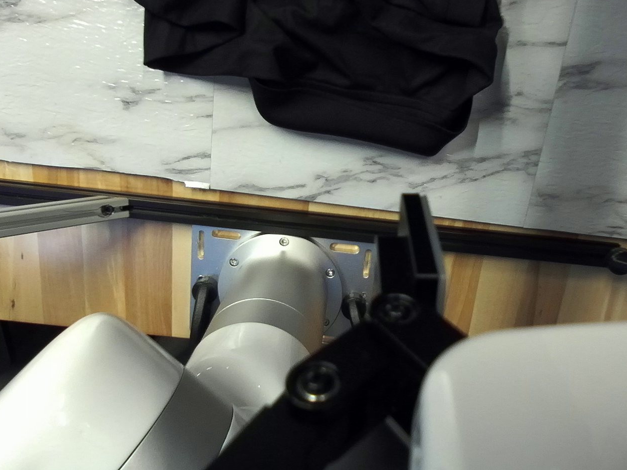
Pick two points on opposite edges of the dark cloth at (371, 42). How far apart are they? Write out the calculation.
True size ≈ 29.3 cm
Edges: (144, 42), (495, 42)
Size in the image = 495 − 144 = 351 px
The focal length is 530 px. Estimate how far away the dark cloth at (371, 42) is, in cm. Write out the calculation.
Distance from the camera = focal length × true size ÷ size in the image = 530 × 29.3 ÷ 351 = 44.2 cm
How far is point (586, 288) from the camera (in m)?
0.541
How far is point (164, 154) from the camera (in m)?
0.500
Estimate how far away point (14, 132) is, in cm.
49.6
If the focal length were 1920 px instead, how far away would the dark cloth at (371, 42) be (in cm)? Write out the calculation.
Distance from the camera = focal length × true size ÷ size in the image = 1920 × 29.3 ÷ 351 = 160.3 cm
